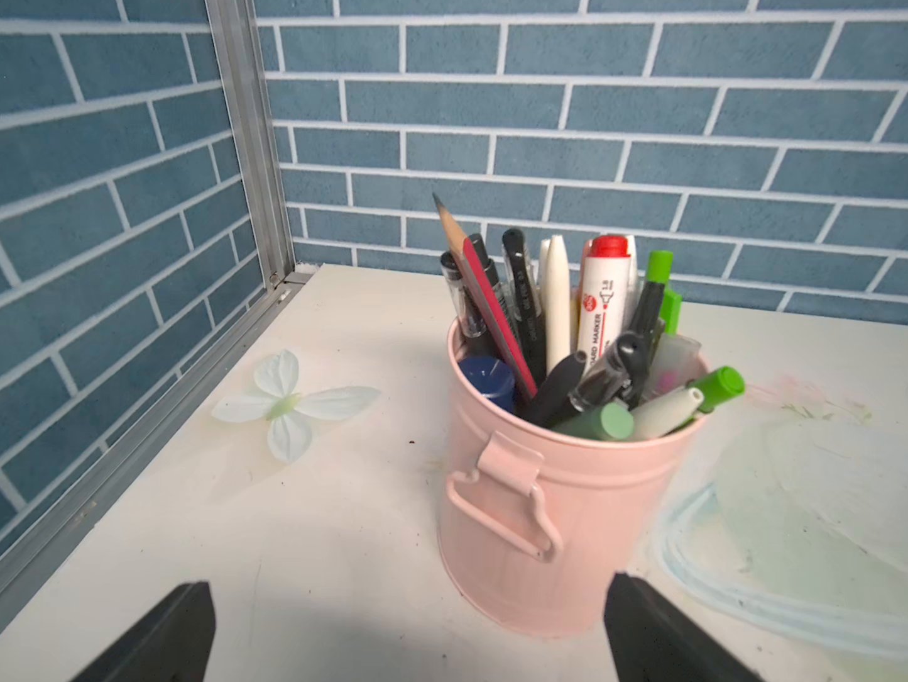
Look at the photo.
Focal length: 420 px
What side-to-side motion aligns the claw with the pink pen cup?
45 millimetres right
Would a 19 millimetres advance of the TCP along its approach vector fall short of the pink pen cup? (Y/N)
Y
